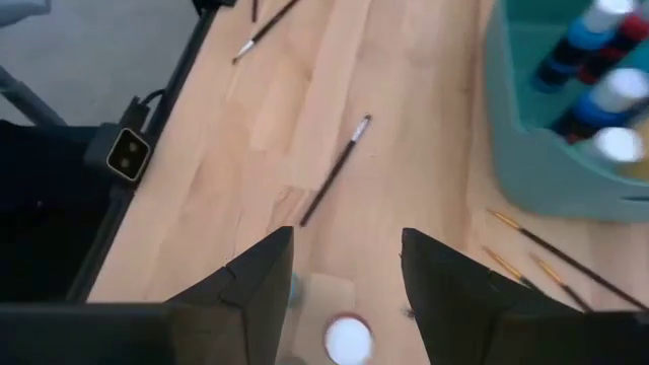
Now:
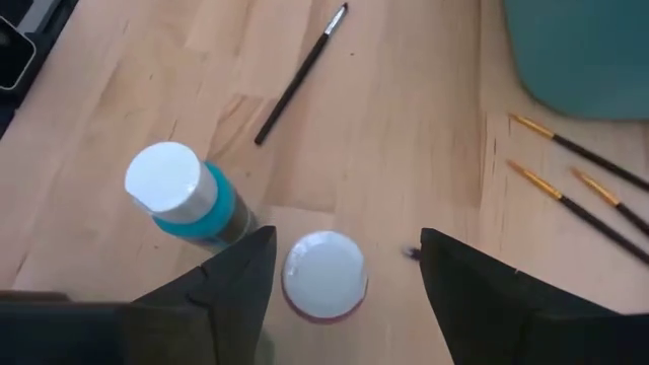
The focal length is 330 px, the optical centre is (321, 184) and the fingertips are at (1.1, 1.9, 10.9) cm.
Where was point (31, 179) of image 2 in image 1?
[146, 246]
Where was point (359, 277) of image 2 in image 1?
[368, 345]
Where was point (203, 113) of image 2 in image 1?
[262, 199]
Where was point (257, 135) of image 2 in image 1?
[301, 218]
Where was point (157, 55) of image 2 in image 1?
[230, 152]
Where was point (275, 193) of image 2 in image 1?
[313, 264]
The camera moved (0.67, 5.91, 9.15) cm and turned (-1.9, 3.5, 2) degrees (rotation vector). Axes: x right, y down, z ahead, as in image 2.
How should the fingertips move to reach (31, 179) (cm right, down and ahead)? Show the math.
In image 1: (146, 246)
Lens distortion: small
Corrected for the turn = (146, 246) rotated by (1.9, -3.5, -2) degrees = (123, 243)
Shift in x = 123 − 31 = 92 px
Pixels from centre = 123 − 321 = -198 px
Depth = (focal length × move right − pixels from centre × move ahead) ÷ shift = (330 × 0.67 − (-198) × 9.15) ÷ 92 = (221.1 − (-1811.7)) ÷ 92 = 2032.8 ÷ 92 = 22.1 cm
Right of the camera ≈ -19.6 cm
Down from the camera ≈ -0.3 cm
Offset = (right, down, depth) − fingertips = (-19.6, -0.3, 22.1) − (1.1, 1.9, 10.9) = (-20.7, -2.2, 11.2) cm
Between the fingers? no
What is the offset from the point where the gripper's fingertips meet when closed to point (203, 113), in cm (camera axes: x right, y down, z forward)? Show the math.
In image 1: (262, 199)
Lens distortion: small
Corrected for the turn = (262, 199) rotated by (1.9, -3.5, -2) degrees = (241, 191)
Shift in y = 191 − 113 = 78 px
Pixels from centre = 191 − 184 = 7 px
Depth = (focal length × move down − pixels from centre × move ahead) ÷ shift = (330 × 5.91 − 7 × 9.15) ÷ 78 = (1950.3 − 64.05) ÷ 78 = 1886.25 ÷ 78 = 24.2 cm
Right of the camera = (x − centre x) × depth ÷ focal length = (203 − 321) × 24.2 ÷ 330 = -8.7 cm
Down from the camera = (y − centre y) × depth ÷ focal length = (113 − 184) × 24.2 ÷ 330 = -5.2 cm
Offset = (right, down, depth) − fingertips = (-8.7, -5.2, 24.2) − (1.1, 1.9, 10.9) = (-9.8, -7.1, 13.3) cm
Between the fingers? no
